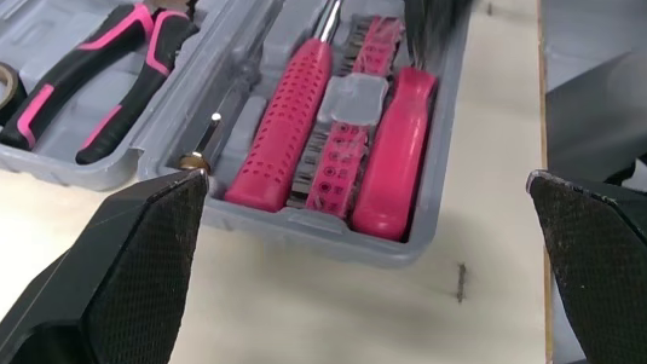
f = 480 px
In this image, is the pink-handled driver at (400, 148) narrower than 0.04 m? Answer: yes
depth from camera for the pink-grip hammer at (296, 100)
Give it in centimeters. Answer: 21.7 cm
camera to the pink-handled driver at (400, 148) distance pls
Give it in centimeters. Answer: 20.3 cm
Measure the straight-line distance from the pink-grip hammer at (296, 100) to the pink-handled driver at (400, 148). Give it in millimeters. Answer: 52 mm
